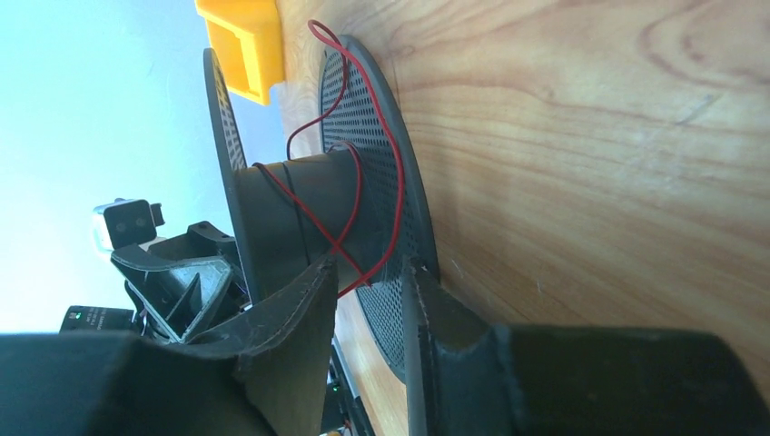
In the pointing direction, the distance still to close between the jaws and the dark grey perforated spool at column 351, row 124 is three inches.
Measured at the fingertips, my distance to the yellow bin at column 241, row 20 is fourteen inches.
